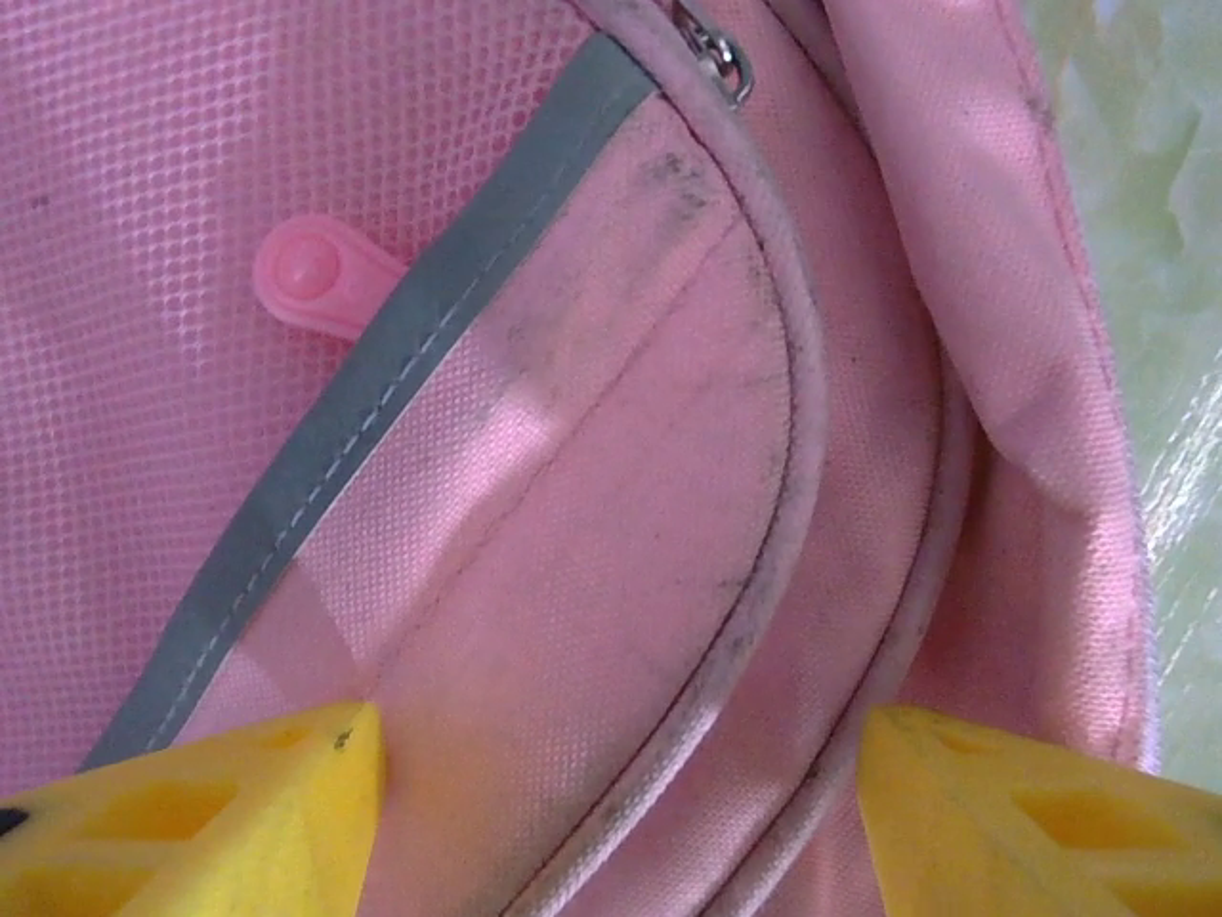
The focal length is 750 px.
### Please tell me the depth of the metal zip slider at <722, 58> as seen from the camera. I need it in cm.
The depth is 9.1 cm.

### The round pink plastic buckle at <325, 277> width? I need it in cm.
Close to 1.7 cm.

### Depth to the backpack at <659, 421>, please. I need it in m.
0.094 m, roughly.

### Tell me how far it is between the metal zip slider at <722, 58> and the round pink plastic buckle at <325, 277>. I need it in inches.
My estimate is 2.2 in.

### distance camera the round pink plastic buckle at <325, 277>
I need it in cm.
Roughly 9.2 cm from the viewpoint.

